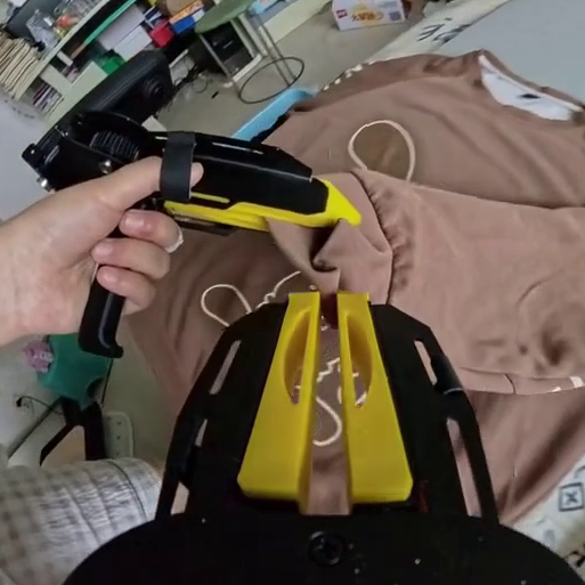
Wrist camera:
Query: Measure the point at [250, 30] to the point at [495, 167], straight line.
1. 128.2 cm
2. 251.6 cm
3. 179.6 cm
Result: 3.
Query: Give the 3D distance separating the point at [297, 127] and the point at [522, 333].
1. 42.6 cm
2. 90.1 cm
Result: 1.
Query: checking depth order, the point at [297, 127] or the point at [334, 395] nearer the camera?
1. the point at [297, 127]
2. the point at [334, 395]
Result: 2.
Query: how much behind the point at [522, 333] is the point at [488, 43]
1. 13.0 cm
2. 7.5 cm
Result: 1.
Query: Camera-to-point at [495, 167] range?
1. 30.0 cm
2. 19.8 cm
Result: 1.
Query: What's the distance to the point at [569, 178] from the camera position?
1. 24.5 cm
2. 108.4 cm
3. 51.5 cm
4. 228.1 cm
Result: 1.
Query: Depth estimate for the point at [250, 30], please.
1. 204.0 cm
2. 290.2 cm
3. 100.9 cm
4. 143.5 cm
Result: 4.
